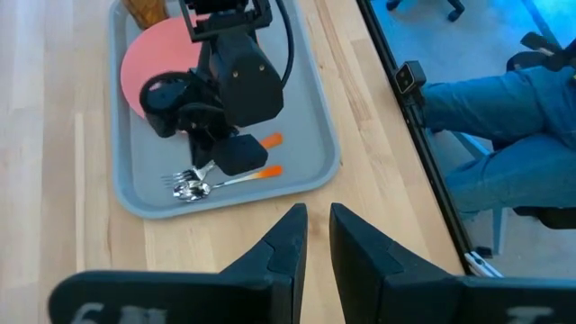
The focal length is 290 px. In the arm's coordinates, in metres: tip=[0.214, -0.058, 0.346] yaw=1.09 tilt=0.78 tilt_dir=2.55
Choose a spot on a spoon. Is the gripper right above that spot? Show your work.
Spoon: at (193, 190)
Going straight down, the gripper lands at: (271, 277)
Offset right in the picture ≈ -0.126 m
Offset up in the picture ≈ 0.125 m
Picture right, in the arm's axes = (cos(yaw), sin(yaw)) = (cos(1.09), sin(1.09)) = (0.462, 0.887)
Picture up, in the arm's axes = (-sin(yaw), cos(yaw)) = (-0.887, 0.462)
Move = offset right × picture right + offset up × picture up = -0.126 × (0.462, 0.887) + 0.125 × (-0.887, 0.462) = (-0.169, -0.054) m
Target = tip + move = (0.214, -0.058) + (-0.169, -0.054) = (0.045, -0.112) m
Length of the move = √((-0.169)² + (-0.054)²) = 0.177 m
Lined up (within 0.02 m)? 0.177 ≥ 0.02, so no
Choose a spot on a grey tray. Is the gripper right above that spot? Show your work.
Grey tray: at (306, 108)
Going straight down, the gripper lands at: (271, 277)
Offset right in the picture ≈ 0.054 m
Offset up in the picture ≈ 0.288 m
Picture right, in the arm's axes = (cos(yaw), sin(yaw)) = (cos(1.09), sin(1.09)) = (0.462, 0.887)
Picture up, in the arm's axes = (-sin(yaw), cos(yaw)) = (-0.887, 0.462)
Move = offset right × picture right + offset up × picture up = 0.054 × (0.462, 0.887) + 0.288 × (-0.887, 0.462) = (-0.231, 0.181) m
Target = tip + move = (0.214, -0.058) + (-0.231, 0.181) = (-0.017, 0.123) m
Length of the move = √((-0.231)² + 0.181²) = 0.293 m
Lined up (within 0.02 m)? 0.293 ≥ 0.02, so no
